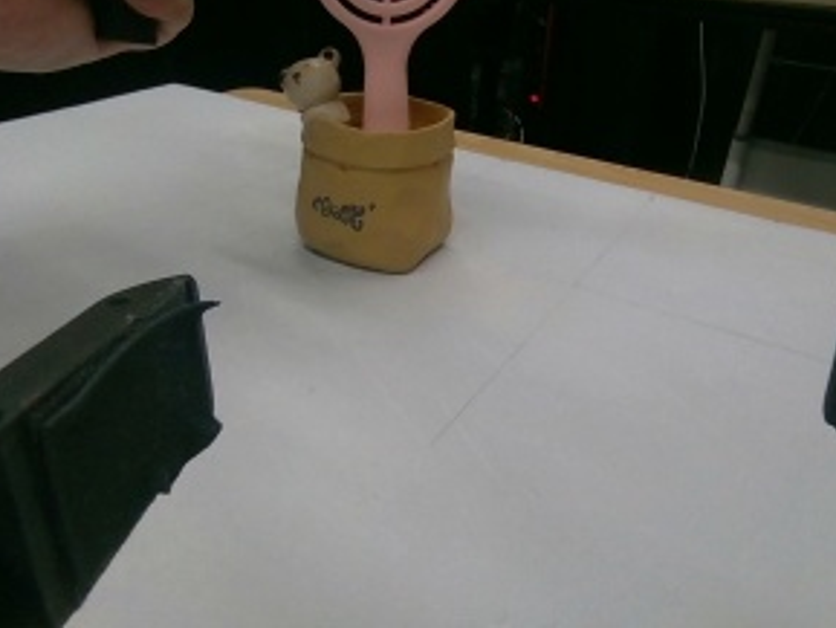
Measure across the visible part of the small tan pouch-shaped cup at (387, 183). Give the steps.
True size ≈ 7.4 cm
Edge pixels: (301, 176), (445, 189)
Apparent size = √((445 − 301)² + (189 − 176)²) = 145 px
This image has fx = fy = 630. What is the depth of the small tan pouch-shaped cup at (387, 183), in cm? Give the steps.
Distance = focal length × true size ÷ apparent size = 630 × 7.4 ÷ 145 = 32.2 cm
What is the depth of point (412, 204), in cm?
31.3
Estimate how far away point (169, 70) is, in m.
1.28
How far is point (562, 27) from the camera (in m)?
1.91
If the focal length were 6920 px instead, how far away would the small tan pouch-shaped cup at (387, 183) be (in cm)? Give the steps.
Distance = focal length × true size ÷ apparent size = 6920 × 7.4 ÷ 145 = 353.2 cm
